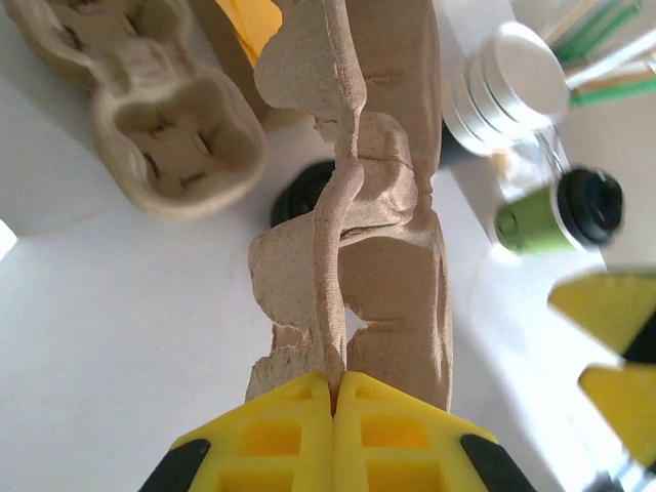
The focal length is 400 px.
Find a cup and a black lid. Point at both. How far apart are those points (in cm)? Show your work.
Cup: at (570, 214), depth ≈ 39.6 cm
Black lid: at (590, 197), depth ≈ 39.6 cm
Difference across the image ≈ 2.7 cm
Depth difference = 39.6 - 39.6 = 0.0 cm
Straight-line distance = √(difference across the image² + depth difference²) = √(2.7² + 0.0²) = 2.7 cm
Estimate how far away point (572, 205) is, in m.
0.395
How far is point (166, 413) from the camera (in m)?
0.292
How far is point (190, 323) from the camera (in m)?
0.313
